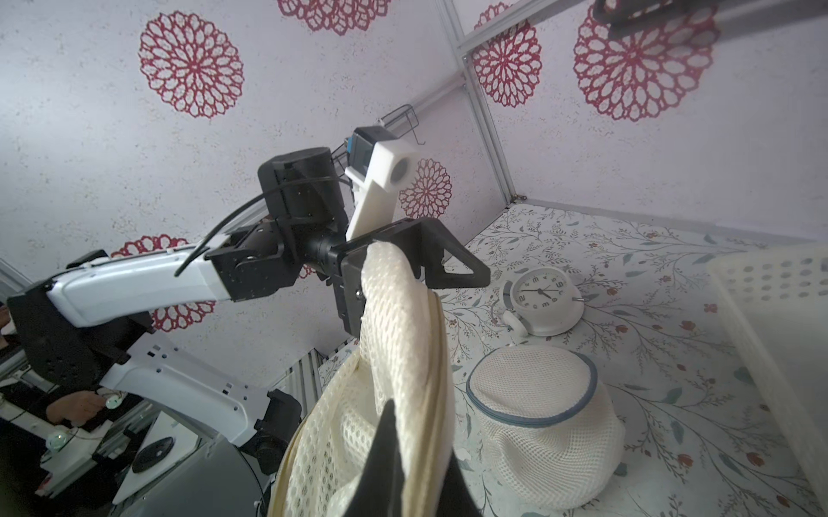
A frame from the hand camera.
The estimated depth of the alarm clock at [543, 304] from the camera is 19.2 inches.
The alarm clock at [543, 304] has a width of 5.1 inches.
